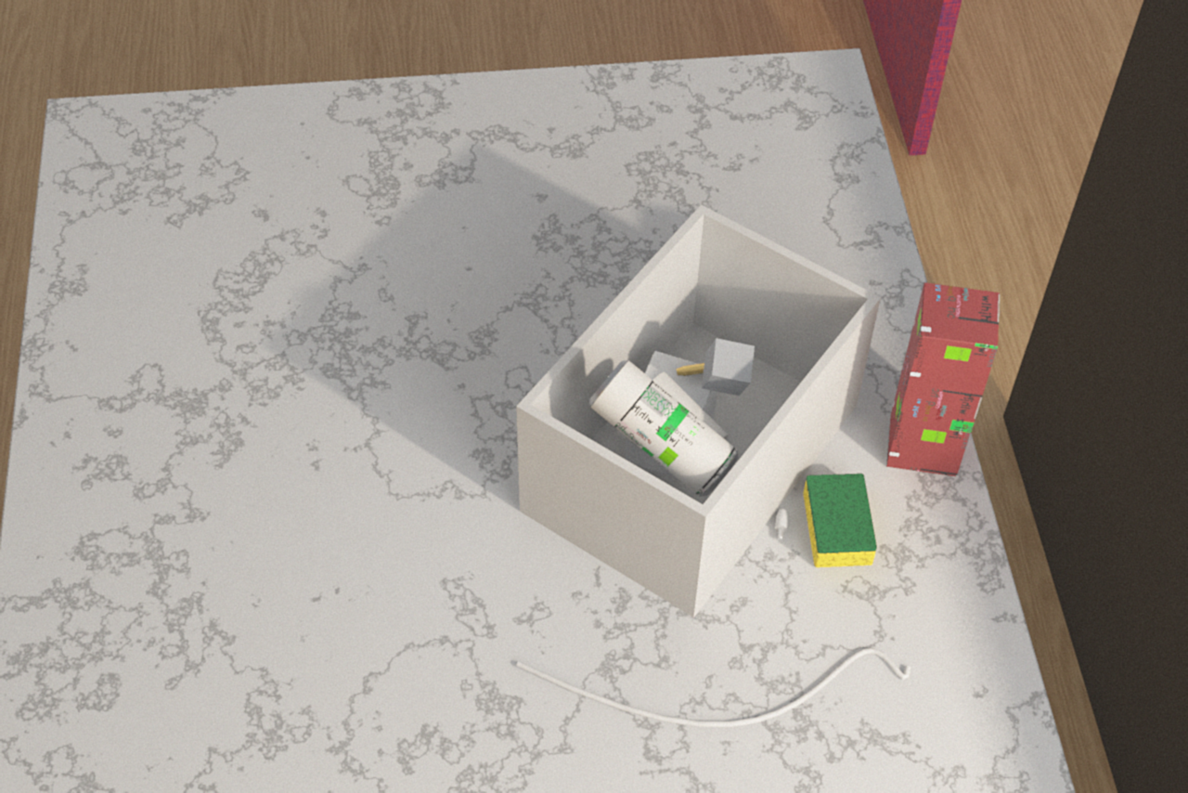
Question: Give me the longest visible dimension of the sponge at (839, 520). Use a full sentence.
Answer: In the real world, the longest dimension of the sponge at (839, 520) is about 0.09 m.

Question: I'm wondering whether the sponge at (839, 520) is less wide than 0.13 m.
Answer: yes

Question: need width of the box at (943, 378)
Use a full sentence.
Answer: The box at (943, 378) has a width of 0.07 m.

